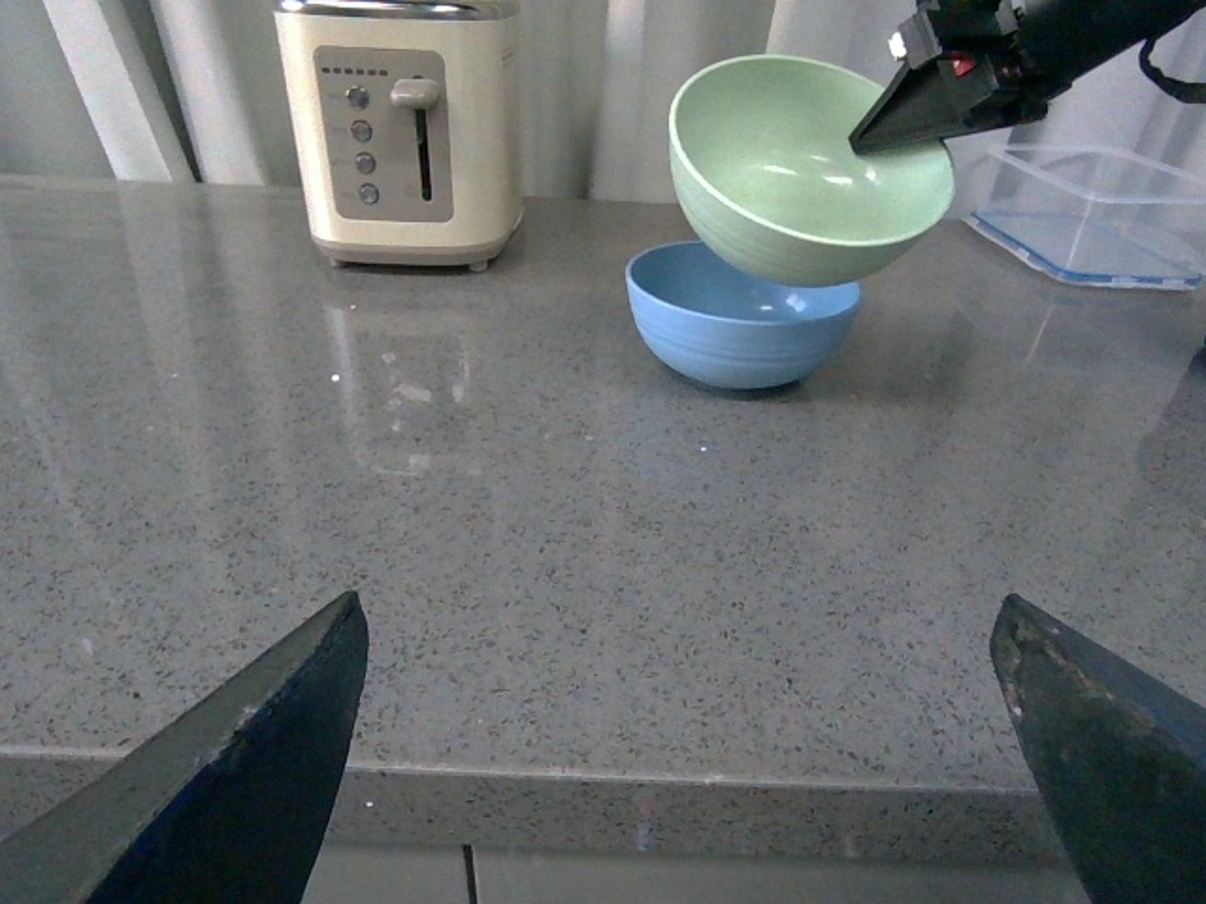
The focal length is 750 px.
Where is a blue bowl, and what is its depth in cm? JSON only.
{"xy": [735, 330], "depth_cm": 37.4}
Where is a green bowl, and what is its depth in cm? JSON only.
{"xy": [777, 193], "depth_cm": 42.5}
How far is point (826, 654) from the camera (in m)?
0.26
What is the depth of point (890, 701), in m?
0.25
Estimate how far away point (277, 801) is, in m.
0.08
